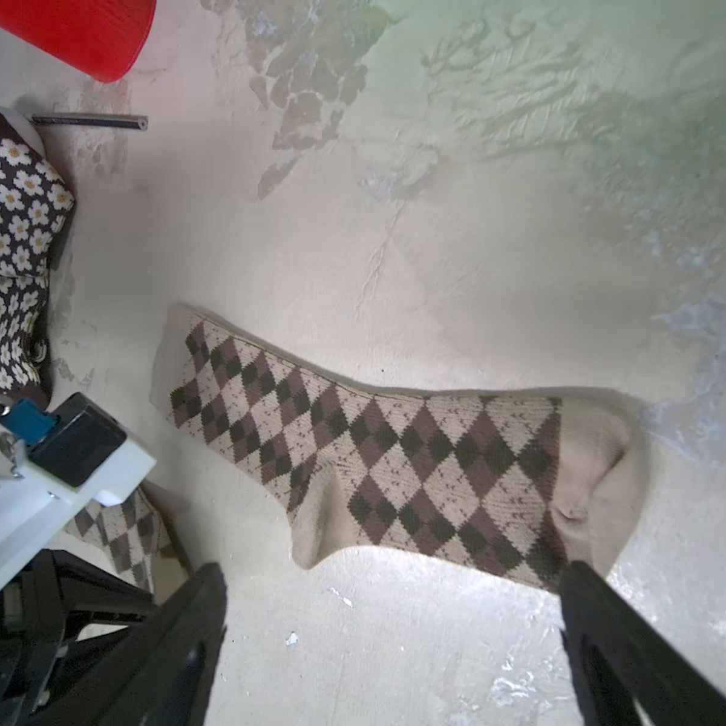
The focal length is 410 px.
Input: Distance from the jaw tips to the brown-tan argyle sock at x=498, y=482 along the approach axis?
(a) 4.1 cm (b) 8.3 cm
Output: b
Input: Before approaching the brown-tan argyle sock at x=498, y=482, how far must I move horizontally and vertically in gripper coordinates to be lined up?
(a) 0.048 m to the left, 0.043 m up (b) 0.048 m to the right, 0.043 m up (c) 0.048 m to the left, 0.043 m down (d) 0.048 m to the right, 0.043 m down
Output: d
